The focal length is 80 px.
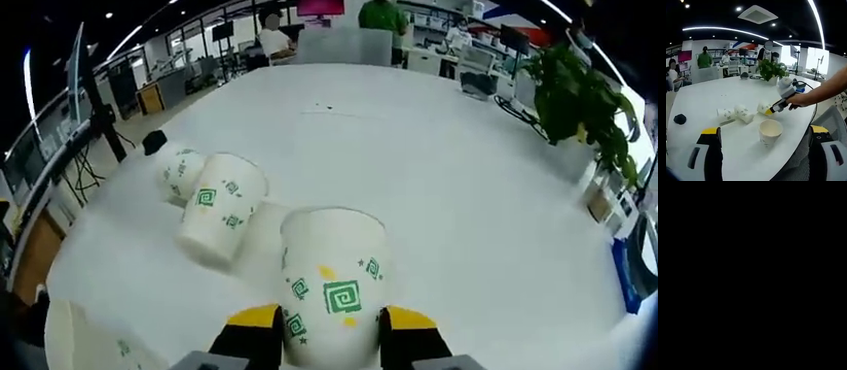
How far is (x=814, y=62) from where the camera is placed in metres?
4.118

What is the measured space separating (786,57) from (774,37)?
5.805 feet

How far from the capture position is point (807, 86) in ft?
3.246

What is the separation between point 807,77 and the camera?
292.1 centimetres

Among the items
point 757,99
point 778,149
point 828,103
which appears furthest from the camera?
point 828,103

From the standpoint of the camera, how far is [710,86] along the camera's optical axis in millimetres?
792

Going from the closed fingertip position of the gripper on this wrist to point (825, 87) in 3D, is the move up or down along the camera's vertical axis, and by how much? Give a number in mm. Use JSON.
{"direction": "up", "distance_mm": 60}

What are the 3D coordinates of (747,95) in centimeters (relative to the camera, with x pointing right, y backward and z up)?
(-7.5, -64.4, -4.1)

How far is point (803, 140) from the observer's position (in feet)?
0.869

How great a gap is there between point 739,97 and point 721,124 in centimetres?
28.6

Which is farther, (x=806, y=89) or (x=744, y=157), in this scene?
(x=806, y=89)

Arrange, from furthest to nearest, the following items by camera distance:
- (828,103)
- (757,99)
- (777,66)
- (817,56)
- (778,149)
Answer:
1. (817,56)
2. (828,103)
3. (777,66)
4. (757,99)
5. (778,149)

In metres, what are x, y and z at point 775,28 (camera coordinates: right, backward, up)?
(0.917, -3.131, 3.266)

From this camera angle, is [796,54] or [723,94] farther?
[796,54]

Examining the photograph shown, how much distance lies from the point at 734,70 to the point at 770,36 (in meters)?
3.580

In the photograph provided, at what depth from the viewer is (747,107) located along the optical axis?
0.487 meters

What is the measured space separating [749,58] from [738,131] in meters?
6.214

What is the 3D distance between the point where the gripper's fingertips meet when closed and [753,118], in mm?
263

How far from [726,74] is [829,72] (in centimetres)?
598.4

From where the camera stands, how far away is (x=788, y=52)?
5228 millimetres

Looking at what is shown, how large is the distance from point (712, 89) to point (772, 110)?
0.643m

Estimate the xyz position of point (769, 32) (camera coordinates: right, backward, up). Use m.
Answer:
(0.659, -3.784, 3.472)

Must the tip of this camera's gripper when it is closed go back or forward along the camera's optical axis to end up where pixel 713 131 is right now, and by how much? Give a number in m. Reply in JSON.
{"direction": "back", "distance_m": 0.040}

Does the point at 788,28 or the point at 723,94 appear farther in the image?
the point at 788,28

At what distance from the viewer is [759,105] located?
1.335 feet

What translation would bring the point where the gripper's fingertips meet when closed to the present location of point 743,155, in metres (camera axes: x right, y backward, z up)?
(-0.062, -0.075, -0.169)

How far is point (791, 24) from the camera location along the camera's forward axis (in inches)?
95.65
